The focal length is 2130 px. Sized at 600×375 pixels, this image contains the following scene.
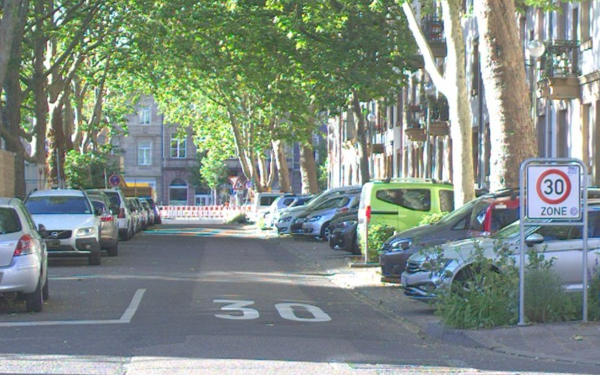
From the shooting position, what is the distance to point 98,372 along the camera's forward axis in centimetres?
1896

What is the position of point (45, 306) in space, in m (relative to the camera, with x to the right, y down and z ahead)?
(-3.41, 1.57, 28.48)

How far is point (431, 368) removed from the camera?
1961 centimetres

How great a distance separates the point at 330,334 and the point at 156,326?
2.08 m

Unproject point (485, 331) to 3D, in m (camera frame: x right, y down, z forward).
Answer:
(2.01, 1.54, 23.02)

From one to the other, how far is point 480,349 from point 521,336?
1.95 feet

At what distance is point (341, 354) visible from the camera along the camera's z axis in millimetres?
21151

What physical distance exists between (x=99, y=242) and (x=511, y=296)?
20725mm

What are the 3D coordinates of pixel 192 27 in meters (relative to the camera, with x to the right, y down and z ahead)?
(-3.63, -5.40, 72.32)

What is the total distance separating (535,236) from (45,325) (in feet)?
22.4

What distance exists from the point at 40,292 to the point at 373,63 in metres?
39.5

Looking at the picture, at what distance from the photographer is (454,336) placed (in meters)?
24.1

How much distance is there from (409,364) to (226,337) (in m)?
3.29

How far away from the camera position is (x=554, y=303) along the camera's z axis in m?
23.2

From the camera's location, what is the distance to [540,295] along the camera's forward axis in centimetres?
2315

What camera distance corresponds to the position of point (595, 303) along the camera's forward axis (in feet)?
76.9

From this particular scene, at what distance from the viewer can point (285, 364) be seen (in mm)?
19799

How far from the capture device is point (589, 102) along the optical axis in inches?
2272
